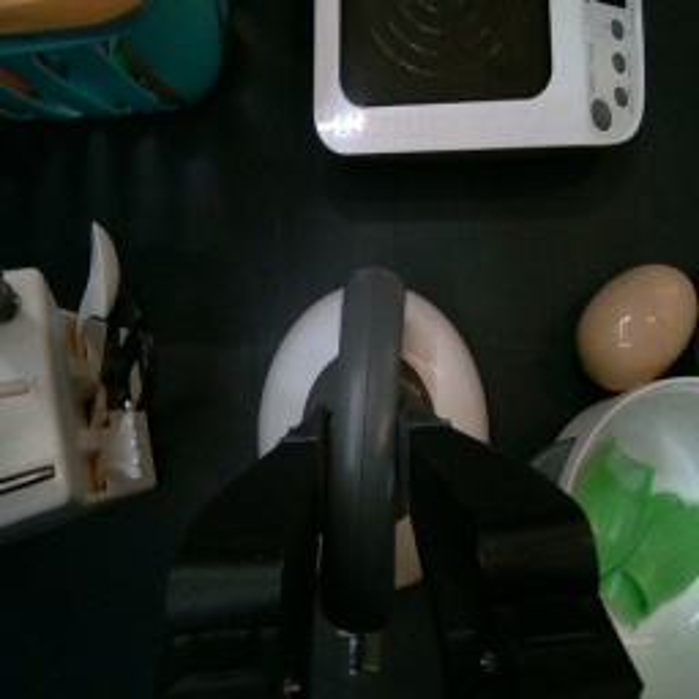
<question>distance from camera to the flat white stove at [479, 75] in cm? Leave out the unit.</question>
<answer>22.6</answer>
<question>Give a pixel on the counter, and its distance along the optical axis in cm.</question>
<answer>[247, 206], 26.4 cm</answer>
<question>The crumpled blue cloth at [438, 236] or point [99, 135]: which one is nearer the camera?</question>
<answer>not found</answer>
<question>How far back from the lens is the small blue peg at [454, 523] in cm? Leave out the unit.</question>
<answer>not in this picture</answer>
